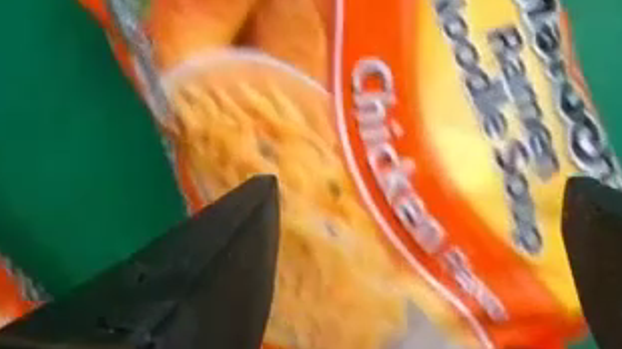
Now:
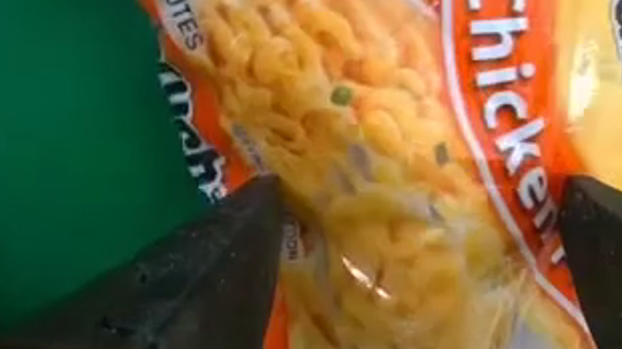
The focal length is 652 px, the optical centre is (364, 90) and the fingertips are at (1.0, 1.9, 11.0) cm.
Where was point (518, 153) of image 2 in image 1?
[393, 187]
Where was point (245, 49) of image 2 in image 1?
[201, 122]
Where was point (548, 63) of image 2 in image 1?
[414, 122]
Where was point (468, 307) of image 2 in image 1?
[366, 296]
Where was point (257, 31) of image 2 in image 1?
[210, 110]
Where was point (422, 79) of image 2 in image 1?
[322, 138]
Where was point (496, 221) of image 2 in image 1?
[380, 235]
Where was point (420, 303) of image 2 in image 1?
[329, 294]
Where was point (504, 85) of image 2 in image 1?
[381, 139]
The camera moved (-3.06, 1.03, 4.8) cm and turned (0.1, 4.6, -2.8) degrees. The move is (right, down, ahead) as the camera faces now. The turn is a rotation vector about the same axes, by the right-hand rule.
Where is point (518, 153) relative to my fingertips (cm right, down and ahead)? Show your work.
In image 1: (393, 187)
Lens distortion: small
With the camera's turn undone = (393, 187) rotated by (-0.1, -4.6, 2.8) degrees = (336, 188)
Disparity in x = 336 - 518 = -182 px
Pixels from centre = 336 - 364 = -28 px
Depth = (focal length * move right - pixels from centre * move ahead) / disparity = (652 * (-3.06) - (-28) * 4.8) / (-182) = (-1995.12 - (-134.4)) / (-182) = -1860.72 / (-182) = 10.2 cm
Right of the camera = (x - centre x) * depth / focal length = (518 - 364) * 10.2 / 652 = 2.4 cm
Down from the camera = (y - centre y) * depth / focal length = (153 - 90) * 10.2 / 652 = 1.0 cm
Offset = (right, down, depth) - fingertips = (2.4, 1.0, 10.2) - (1.0, 1.9, 11.0) = (1.4, -0.9, -0.8) cm
Between the fingers? maybe
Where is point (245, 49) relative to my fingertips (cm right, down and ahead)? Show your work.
In image 1: (201, 122)
Lens distortion: small
With the camera's turn undone = (201, 122) rotated by (-0.1, -4.6, 2.8) degrees = (143, 114)
Disparity in x = 143 - 245 = -102 px
Pixels from centre = 143 - 364 = -221 px
Depth = (focal length * move right - pixels from centre * move ahead) / disparity = (652 * (-3.06) - (-221) * 4.8) / (-102) = (-1995.12 - (-1060.8)) / (-102) = -934.32 / (-102) = 9.2 cm
Right of the camera = (x - centre x) * depth / focal length = (245 - 364) * 9.2 / 652 = -1.7 cm
Down from the camera = (y - centre y) * depth / focal length = (49 - 90) * 9.2 / 652 = -0.6 cm
Offset = (right, down, depth) - fingertips = (-1.7, -0.6, 9.2) - (1.0, 1.9, 11.0) = (-2.7, -2.5, -1.8) cm
Between the fingers? no
